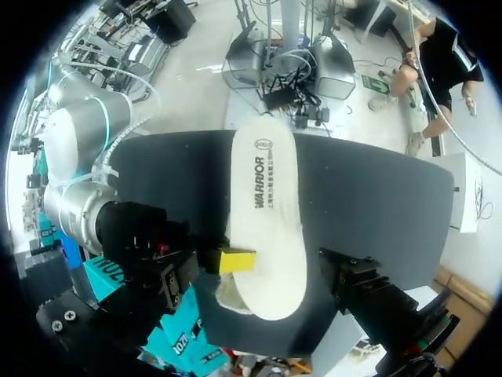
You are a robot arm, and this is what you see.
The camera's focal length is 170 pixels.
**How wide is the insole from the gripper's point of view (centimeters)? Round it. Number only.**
7

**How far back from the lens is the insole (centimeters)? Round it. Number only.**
16

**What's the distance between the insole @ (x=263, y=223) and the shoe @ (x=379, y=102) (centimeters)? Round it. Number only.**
134

